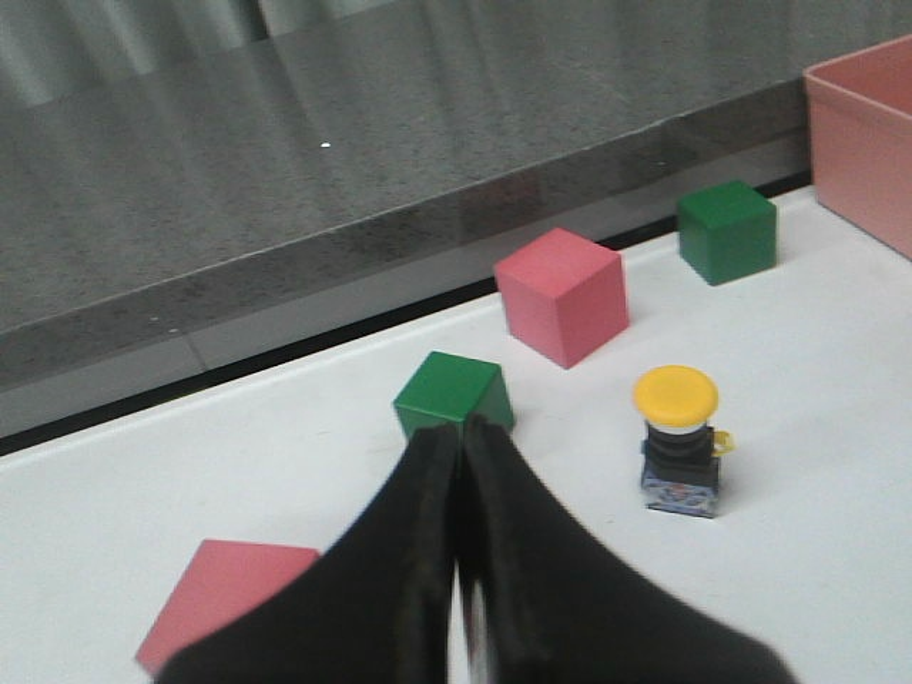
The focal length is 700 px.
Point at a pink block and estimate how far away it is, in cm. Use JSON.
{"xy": [559, 284], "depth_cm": 44.3}
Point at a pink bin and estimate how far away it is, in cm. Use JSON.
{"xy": [847, 120], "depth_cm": 47.5}
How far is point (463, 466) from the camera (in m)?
0.111
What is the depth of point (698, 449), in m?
0.337
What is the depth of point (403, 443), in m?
0.447
